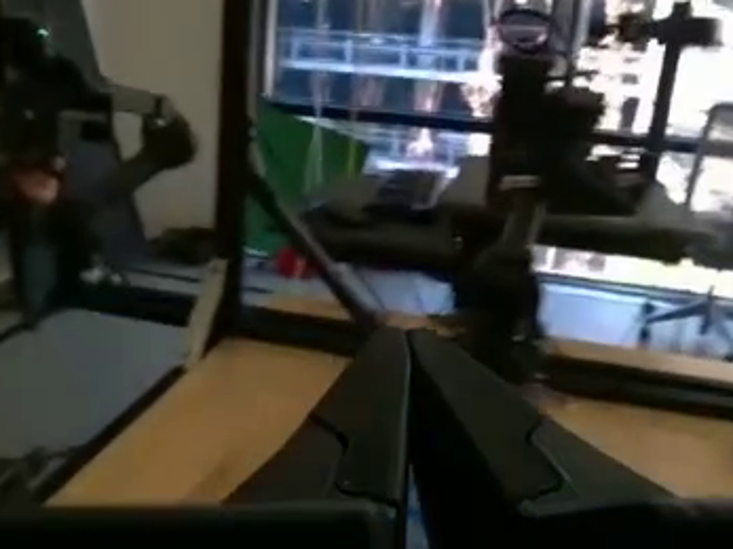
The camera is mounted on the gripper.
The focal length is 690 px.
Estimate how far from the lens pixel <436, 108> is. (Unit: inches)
144.7 in
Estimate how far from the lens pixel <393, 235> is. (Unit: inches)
50.9 in
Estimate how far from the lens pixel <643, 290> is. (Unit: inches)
138.4 in
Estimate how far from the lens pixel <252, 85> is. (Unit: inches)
33.6 in
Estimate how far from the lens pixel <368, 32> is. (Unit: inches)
142.8 in
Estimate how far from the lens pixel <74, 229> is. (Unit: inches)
37.8 in
